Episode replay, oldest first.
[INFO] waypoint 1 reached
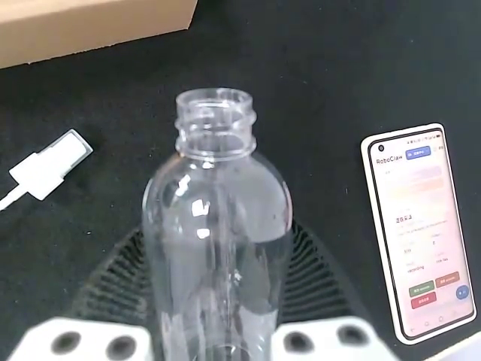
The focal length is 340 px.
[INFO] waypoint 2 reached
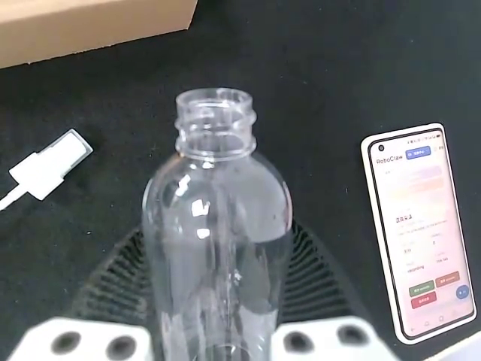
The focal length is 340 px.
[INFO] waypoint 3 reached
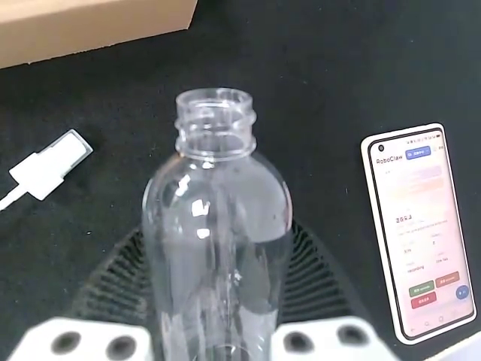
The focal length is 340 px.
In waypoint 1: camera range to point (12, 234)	19.8 centimeters
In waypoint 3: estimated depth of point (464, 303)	28.1 centimeters
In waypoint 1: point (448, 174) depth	28.0 centimeters
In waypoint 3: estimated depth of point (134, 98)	22.0 centimeters
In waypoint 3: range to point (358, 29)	26.8 centimeters
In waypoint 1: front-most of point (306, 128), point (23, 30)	point (23, 30)
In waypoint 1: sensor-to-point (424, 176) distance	27.3 centimeters
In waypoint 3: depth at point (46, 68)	20.9 centimeters
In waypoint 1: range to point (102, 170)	21.2 centimeters
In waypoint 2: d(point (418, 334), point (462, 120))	17.8 centimeters
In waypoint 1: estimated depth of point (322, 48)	25.8 centimeters
